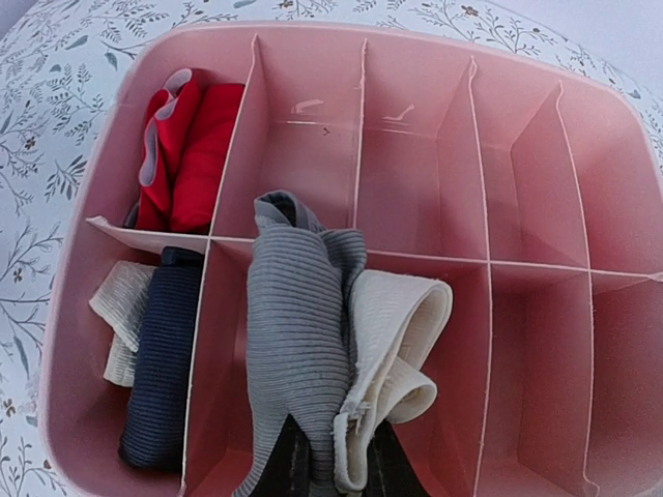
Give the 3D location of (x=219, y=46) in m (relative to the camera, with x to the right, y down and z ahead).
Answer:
(-0.061, -0.107, 0.162)

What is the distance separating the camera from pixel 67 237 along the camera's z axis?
12.1 cm

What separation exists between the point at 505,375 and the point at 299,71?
0.21 m

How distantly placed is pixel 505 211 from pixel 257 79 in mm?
173

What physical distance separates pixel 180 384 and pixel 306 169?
14.8cm

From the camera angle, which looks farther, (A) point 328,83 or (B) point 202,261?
(A) point 328,83

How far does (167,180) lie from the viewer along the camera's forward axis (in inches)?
6.17

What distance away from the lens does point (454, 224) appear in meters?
0.18

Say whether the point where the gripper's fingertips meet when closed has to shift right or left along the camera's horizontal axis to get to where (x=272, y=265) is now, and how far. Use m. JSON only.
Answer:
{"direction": "left", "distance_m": 0.018}

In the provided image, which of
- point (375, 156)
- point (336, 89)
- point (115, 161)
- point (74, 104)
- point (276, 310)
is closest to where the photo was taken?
point (276, 310)

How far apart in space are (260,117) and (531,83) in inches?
6.30

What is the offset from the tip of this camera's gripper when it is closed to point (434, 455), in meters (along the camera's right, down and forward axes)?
(0.053, 0.060, 0.068)

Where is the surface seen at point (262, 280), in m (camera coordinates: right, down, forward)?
(-0.019, 0.009, 0.094)

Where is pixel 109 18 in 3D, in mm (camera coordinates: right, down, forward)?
(-252, -256, 283)

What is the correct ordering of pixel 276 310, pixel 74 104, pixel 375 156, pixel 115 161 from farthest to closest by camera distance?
pixel 74 104 > pixel 375 156 > pixel 115 161 > pixel 276 310

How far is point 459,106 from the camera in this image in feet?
0.58

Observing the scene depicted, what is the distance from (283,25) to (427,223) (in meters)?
0.14

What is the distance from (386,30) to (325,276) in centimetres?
13.2

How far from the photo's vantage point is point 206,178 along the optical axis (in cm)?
15.7

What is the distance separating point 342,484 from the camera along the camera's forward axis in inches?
2.34

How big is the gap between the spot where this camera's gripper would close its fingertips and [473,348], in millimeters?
77

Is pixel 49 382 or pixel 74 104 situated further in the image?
pixel 74 104

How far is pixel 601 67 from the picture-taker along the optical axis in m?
0.28

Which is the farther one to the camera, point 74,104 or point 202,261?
point 74,104

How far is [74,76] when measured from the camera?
0.840 ft

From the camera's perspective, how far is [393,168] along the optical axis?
0.720 ft

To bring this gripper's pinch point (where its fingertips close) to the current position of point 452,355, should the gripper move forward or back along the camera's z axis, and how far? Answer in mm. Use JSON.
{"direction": "forward", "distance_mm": 69}
